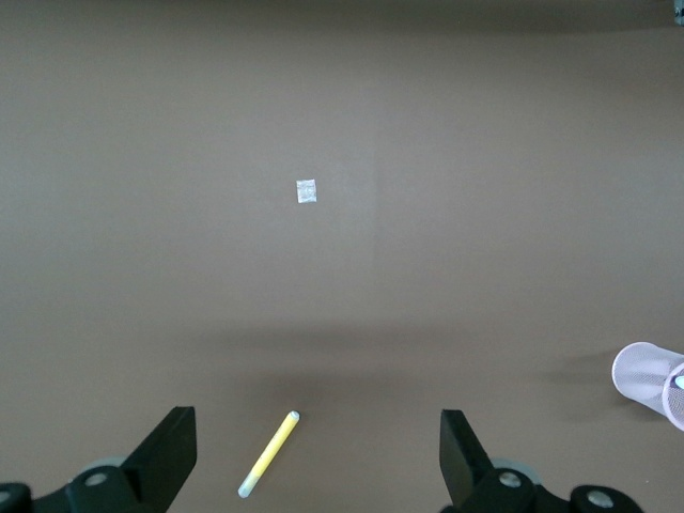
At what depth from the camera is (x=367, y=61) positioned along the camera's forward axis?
54.3 centimetres

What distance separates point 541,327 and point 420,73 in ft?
1.245

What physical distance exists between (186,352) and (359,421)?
250 mm

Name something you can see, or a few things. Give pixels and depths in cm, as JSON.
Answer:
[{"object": "small white scrap", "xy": [307, 192], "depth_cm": 54.7}, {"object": "pink holder", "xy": [648, 374], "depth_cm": 53.0}, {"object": "yellow pen", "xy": [267, 455], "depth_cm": 54.9}]

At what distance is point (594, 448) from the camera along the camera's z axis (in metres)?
0.573

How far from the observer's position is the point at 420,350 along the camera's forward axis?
559 millimetres

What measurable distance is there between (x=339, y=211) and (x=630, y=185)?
39.8cm

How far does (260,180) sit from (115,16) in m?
0.280

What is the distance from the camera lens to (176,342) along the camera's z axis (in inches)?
21.58

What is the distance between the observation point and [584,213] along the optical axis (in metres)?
0.560

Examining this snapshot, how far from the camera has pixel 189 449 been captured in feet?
0.477

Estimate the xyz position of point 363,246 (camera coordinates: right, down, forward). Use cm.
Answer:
(2.5, -2.0, 55.2)

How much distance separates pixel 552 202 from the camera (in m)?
0.558

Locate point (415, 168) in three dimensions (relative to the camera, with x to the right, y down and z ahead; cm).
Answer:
(9.3, -12.3, 55.0)

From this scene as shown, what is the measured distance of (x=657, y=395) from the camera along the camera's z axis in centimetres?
51.3
